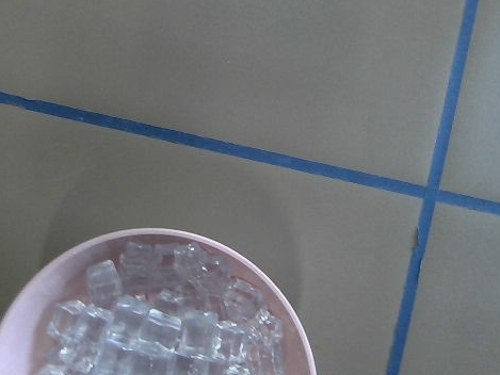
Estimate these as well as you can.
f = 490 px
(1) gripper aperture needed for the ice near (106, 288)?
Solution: 0.9 in
